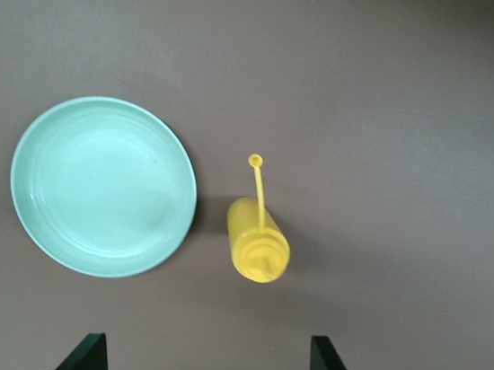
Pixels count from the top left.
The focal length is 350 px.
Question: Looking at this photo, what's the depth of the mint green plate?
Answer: about 39.9 cm

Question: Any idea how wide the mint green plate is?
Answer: about 19.7 cm

